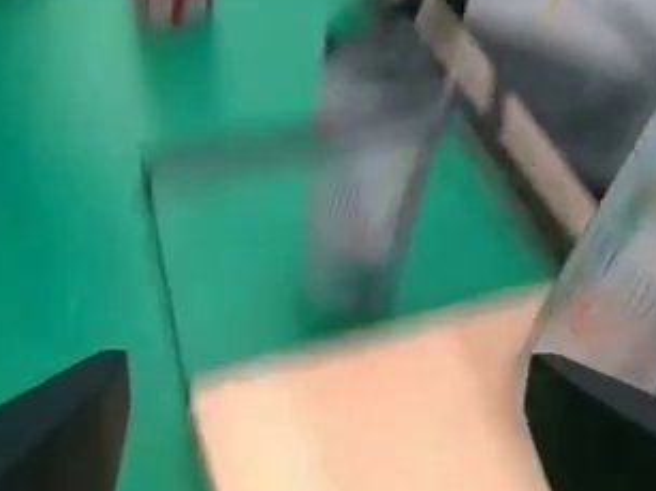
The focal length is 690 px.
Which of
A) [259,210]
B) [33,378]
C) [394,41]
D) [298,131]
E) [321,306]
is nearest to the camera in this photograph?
[394,41]

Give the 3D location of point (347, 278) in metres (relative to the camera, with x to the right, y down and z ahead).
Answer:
(0.009, 0.017, 0.360)

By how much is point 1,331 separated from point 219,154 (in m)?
0.177

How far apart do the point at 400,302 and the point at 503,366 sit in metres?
0.089

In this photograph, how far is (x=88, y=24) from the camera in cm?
52.6

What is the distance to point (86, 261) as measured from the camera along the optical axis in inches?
15.29

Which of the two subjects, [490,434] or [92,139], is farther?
[92,139]

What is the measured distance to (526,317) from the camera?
0.327m

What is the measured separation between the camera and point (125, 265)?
0.388 meters

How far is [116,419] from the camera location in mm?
96

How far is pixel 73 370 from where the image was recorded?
3.64 inches

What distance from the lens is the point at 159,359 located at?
350 millimetres

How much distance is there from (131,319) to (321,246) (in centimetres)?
11.1

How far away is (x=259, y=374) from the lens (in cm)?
29.8

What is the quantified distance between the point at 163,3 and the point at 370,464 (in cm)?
39.0

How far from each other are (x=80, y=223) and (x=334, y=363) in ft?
0.636

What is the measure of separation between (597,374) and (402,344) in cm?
21.7

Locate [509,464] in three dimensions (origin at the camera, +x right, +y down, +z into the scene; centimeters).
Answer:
(7.1, 8.7, 27.9)

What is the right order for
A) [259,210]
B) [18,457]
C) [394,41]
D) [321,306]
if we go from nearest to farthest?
[18,457], [394,41], [321,306], [259,210]

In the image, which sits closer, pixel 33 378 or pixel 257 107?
pixel 33 378

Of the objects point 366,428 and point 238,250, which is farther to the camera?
point 238,250

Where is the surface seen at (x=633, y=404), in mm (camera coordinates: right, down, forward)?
(37, 20, 88)

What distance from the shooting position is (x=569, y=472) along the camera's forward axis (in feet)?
0.312
